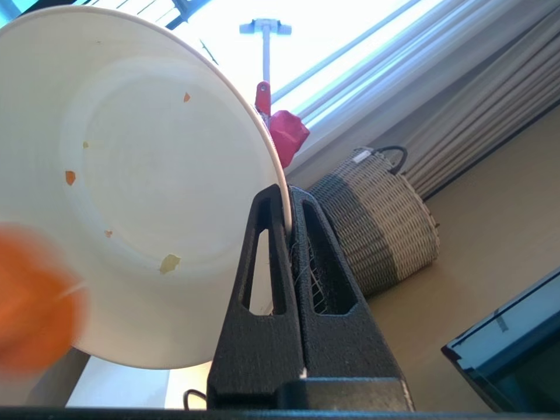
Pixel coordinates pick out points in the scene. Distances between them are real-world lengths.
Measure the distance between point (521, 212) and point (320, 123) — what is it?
2.102ft

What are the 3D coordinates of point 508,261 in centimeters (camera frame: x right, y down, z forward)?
(56.8, 12.8, 97.6)

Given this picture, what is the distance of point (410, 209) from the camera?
104.5cm

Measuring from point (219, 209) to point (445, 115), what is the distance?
4.606 ft

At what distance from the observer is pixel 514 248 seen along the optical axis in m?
1.00

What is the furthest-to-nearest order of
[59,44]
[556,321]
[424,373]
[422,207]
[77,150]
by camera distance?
[422,207] → [424,373] → [556,321] → [77,150] → [59,44]

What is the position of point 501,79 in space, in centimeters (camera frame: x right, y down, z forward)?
(74.9, -44.6, 133.0)

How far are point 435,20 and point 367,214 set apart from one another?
0.75 metres

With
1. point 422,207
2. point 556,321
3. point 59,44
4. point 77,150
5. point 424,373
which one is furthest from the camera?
point 422,207

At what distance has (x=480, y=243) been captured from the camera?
1.07 m

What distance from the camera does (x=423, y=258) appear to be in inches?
42.08

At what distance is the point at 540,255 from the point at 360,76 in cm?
75.7

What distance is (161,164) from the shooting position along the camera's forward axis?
0.15m

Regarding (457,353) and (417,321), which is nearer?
(457,353)

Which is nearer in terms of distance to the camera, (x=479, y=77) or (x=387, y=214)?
(x=387, y=214)

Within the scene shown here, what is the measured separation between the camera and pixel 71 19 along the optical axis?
4.28 inches

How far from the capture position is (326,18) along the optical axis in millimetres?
1386

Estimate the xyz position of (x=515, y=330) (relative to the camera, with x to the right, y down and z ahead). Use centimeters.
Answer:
(41.5, 21.4, 69.0)

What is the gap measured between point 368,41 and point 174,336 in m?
1.40

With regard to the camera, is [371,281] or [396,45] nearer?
[371,281]

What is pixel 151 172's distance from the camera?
6.15 inches

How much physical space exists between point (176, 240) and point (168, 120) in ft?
0.18

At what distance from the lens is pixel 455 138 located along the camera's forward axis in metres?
1.39
